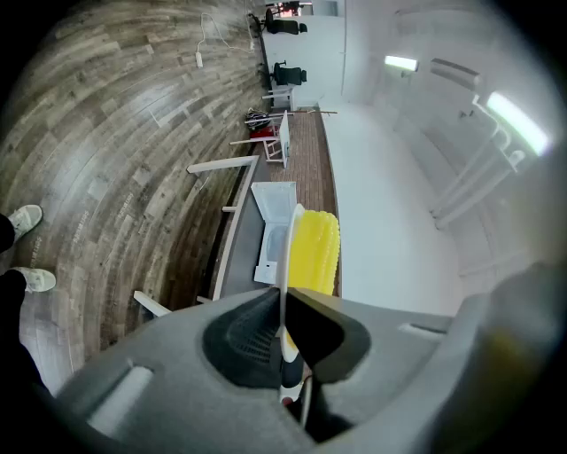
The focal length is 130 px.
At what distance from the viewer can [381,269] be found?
106.0 cm

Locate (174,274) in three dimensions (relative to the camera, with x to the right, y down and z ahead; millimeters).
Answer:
(-968, 435, 955)

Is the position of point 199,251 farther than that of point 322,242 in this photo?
Yes

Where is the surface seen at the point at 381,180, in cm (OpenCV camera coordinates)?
(130.5, -60.1, 149.7)

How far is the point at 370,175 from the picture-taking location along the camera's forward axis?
1550 millimetres

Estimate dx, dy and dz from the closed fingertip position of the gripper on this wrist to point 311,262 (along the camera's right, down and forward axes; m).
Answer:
(0.019, -0.017, 0.015)

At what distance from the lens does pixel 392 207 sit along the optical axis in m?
1.31

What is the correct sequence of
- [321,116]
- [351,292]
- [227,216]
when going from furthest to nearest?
[321,116] → [227,216] → [351,292]

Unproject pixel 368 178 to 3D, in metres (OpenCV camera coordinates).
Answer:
(1.125, -0.616, 1.528)

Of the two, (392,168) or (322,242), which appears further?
(392,168)

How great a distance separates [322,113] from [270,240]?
3.25 m

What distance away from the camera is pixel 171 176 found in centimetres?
89.1

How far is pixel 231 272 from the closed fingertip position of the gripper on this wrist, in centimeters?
56.0

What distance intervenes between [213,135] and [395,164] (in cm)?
257.9

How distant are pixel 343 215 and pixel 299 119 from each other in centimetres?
278.4

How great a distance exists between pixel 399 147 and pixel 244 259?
3022mm

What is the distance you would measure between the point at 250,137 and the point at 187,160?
1.61 m

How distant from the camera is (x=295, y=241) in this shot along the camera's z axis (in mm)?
127

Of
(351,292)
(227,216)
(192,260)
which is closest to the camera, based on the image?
(351,292)

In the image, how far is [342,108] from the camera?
262.1cm

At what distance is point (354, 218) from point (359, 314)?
4.771 ft

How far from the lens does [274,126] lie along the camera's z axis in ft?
7.06

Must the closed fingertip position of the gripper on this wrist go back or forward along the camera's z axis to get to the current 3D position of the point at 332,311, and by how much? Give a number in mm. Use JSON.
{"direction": "back", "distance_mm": 43}

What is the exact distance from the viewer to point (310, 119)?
263.3 centimetres

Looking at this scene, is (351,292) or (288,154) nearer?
(351,292)

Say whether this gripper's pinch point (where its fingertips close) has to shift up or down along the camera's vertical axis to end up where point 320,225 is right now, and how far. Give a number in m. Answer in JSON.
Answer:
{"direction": "up", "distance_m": 0.053}

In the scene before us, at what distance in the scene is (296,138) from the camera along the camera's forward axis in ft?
7.51
